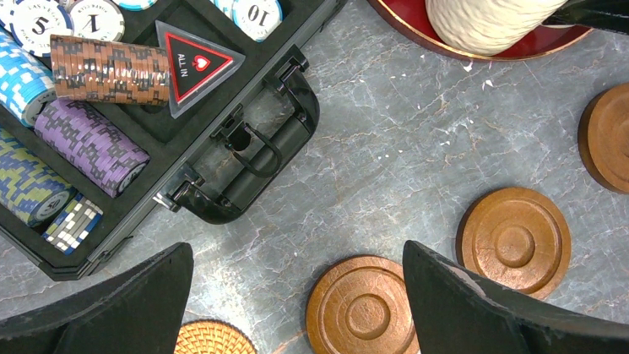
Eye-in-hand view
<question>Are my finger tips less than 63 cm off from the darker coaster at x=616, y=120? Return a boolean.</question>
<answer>True</answer>
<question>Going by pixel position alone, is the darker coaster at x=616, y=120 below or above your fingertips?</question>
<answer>Above.</answer>
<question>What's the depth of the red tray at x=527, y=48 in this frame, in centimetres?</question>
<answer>34.5 cm.</answer>
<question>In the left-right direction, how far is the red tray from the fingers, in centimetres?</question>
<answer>22.0 cm to the right.</answer>
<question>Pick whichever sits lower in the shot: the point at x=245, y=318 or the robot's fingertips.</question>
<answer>The point at x=245, y=318.</answer>
